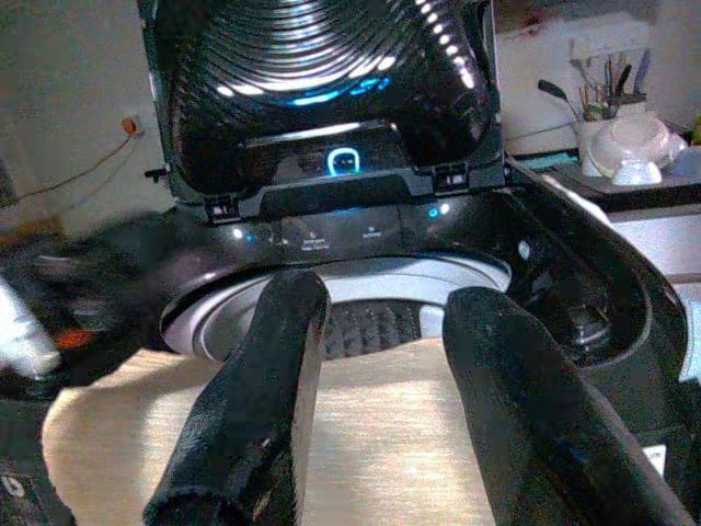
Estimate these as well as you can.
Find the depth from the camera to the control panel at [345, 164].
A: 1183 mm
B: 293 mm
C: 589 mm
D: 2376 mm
C
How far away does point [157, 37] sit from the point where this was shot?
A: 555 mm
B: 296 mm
A
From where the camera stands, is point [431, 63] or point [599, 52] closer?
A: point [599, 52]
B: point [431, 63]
B
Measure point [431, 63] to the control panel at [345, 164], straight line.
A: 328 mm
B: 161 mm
B
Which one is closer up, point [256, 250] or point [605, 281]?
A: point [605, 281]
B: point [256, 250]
A
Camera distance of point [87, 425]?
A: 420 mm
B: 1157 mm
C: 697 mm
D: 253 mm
D
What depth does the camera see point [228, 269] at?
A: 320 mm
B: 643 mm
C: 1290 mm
B
